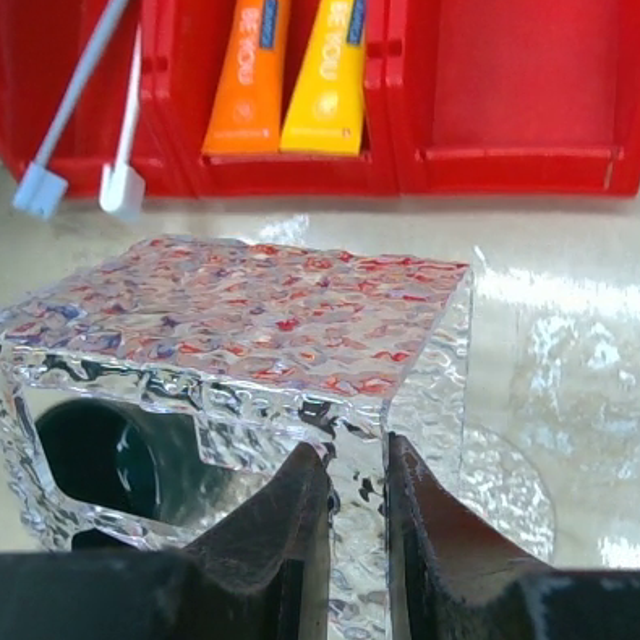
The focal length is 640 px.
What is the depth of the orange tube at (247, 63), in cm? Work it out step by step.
Real span ≈ 3.5 cm
Edge pixels: (223, 62), (285, 67)
Apparent span = √((285 - 223)² + (67 - 62)²) = 62 px
Depth = focal length × real span / apparent span = 640 × 3.5 / 62 = 36.1 cm
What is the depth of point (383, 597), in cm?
14.3
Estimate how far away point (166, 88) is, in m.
0.32
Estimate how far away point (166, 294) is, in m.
0.17
